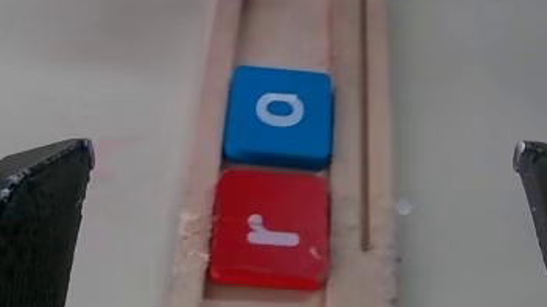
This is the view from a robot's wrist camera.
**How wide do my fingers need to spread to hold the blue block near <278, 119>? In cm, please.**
About 3.1 centimetres

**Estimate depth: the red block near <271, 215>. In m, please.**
About 0.169 metres

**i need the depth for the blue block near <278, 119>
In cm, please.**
About 18.5 centimetres

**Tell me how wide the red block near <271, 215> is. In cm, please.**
About 3.1 centimetres

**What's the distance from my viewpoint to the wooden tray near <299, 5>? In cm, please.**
About 22.0 centimetres

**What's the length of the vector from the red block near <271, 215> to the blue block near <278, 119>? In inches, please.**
About 1.2 inches

